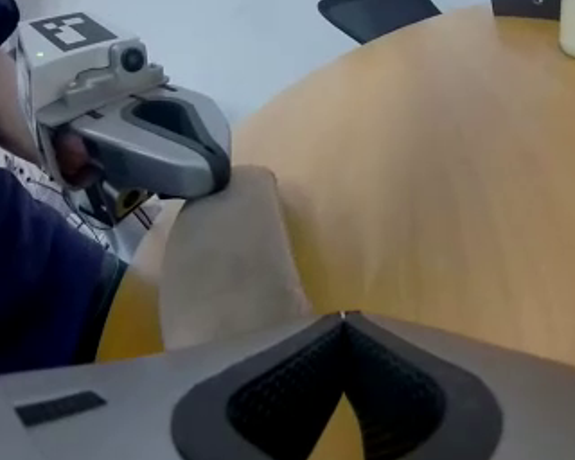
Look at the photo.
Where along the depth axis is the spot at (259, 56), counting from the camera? 52.6 inches
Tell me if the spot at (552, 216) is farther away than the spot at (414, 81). No
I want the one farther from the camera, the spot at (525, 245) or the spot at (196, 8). The spot at (196, 8)
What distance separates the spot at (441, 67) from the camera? 10.2 inches
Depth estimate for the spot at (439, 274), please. 4.5 inches
